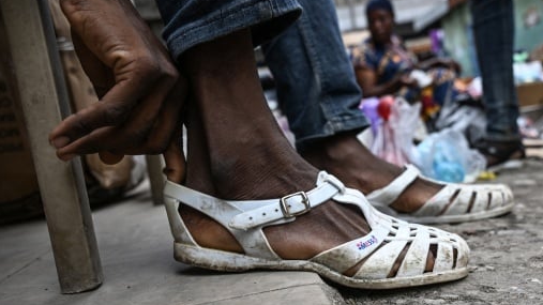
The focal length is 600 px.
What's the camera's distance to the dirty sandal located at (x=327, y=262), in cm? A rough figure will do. I'd estimate 57 cm.
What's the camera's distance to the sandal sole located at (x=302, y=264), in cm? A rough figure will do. I'd estimate 57 cm.
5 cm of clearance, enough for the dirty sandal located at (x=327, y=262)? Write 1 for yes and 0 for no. 0
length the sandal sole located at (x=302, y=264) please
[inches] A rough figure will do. Roughly 11 in.
